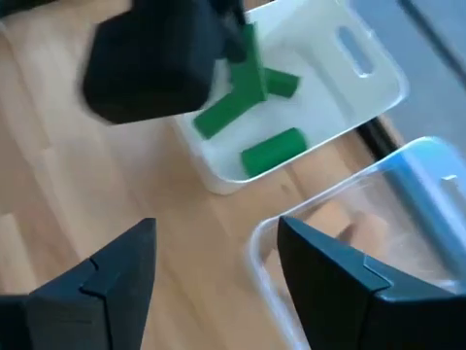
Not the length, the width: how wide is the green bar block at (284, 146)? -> 2.8 cm.
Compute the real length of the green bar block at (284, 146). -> 6.6 cm.
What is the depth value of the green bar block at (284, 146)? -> 30.8 cm.
